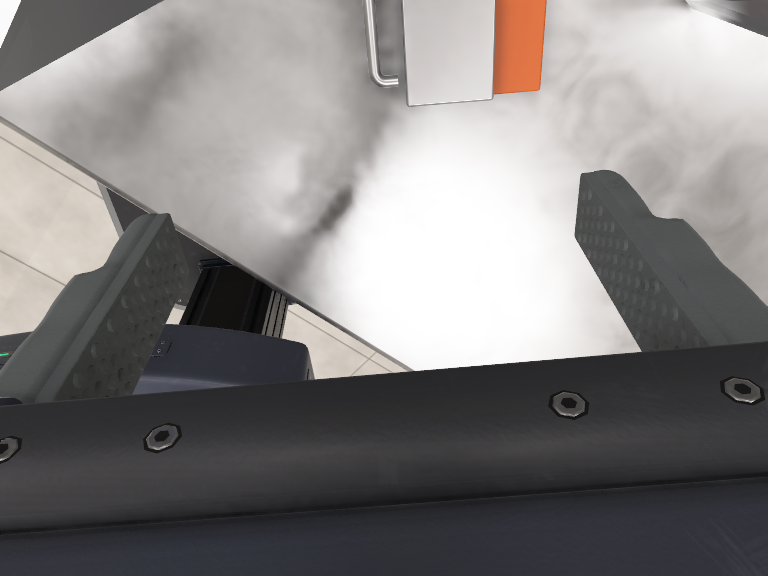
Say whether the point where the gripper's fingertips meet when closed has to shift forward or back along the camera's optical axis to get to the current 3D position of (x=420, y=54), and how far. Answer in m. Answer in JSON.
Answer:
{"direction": "forward", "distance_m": 0.219}

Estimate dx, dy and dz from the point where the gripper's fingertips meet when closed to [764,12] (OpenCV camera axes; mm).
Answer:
(199, -125, 138)

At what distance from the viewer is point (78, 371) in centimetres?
10.9

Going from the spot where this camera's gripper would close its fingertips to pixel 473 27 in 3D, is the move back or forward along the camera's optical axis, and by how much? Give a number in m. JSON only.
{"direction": "forward", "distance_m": 0.210}

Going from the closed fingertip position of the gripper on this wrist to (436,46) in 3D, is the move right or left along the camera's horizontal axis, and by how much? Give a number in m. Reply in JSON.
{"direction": "right", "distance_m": 0.036}

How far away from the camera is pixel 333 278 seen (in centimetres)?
50.2

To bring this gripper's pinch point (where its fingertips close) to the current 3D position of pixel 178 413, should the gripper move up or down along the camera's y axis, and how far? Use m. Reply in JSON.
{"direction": "down", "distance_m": 0.034}

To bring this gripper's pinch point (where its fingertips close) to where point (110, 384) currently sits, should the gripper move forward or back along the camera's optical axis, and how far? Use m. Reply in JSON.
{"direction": "back", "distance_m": 0.044}

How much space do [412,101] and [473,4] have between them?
0.232 feet

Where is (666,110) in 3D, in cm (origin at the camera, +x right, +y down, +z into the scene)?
(20.6, -13.0, 42.5)

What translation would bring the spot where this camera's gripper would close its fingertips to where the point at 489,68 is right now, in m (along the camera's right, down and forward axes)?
(0.073, -0.128, 0.225)

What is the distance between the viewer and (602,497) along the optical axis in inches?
2.36

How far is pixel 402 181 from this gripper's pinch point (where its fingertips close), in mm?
297

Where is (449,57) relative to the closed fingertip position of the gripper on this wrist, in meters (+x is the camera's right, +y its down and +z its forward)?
(0.045, -0.134, 0.221)

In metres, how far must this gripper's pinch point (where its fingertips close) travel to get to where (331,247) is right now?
0.325

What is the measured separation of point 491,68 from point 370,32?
8.4cm

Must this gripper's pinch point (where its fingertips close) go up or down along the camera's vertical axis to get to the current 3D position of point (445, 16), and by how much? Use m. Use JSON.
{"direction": "up", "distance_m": 0.155}

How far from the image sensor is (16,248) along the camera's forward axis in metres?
1.485

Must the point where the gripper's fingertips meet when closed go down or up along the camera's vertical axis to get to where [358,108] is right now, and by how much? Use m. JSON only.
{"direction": "up", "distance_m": 0.112}

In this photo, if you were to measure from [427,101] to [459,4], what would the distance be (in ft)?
0.207
